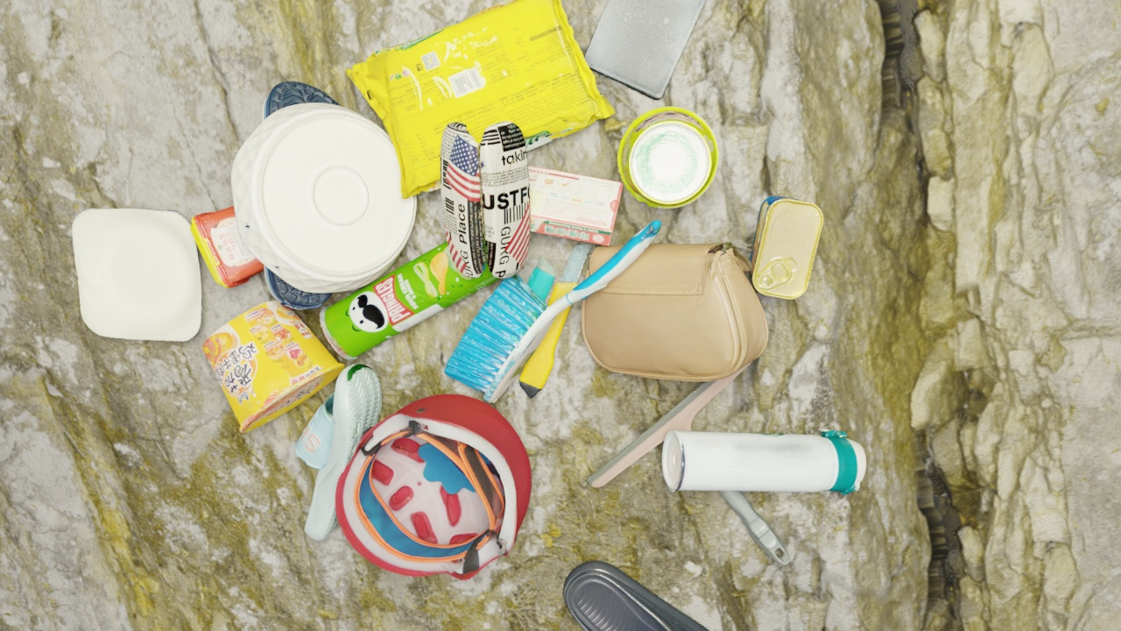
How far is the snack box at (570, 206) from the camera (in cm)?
88.5
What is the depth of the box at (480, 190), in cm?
83.1
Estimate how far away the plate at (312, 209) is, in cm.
86.7
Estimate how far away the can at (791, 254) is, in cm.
85.9
